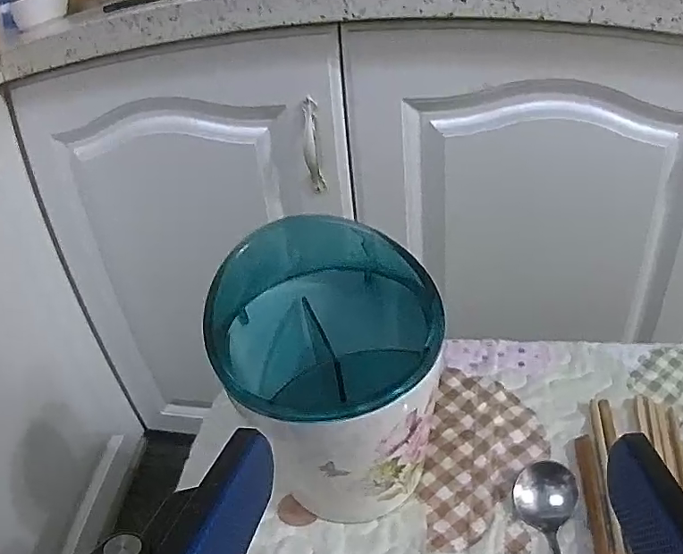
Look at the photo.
(1) What distance is the surface at x=127, y=420 from the camera at? Round it. Spell it out.
Solution: ninety-three centimetres
(2) I need to know which of the surface at x=174, y=514 and the surface at x=455, y=214 is farther from the camera.
Solution: the surface at x=455, y=214
(3) At what distance from the camera does the surface at x=407, y=427 appear? Round it. Spell it out.
Solution: twenty-six centimetres
(4) Tell me the distance from the camera to the surface at x=71, y=373. Round it. Spell it out.
Solution: seventy-eight centimetres
